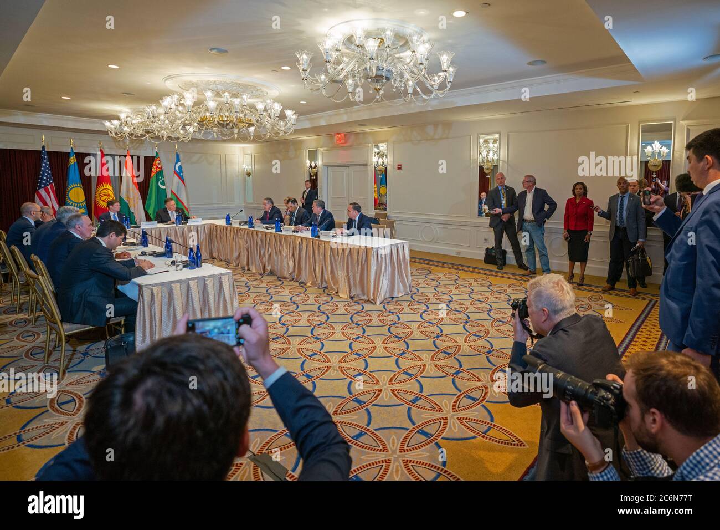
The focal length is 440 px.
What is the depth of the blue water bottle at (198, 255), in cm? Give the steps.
Endpoints: (197, 243), (199, 267)
True span ≈ 24.9 cm
Span in pixels = √((199 - 197)² + (267 - 243)²) = 24 px
Depth = focal length × true span / span in pixels = 440 × 24.9 / 24 = 456.5 cm
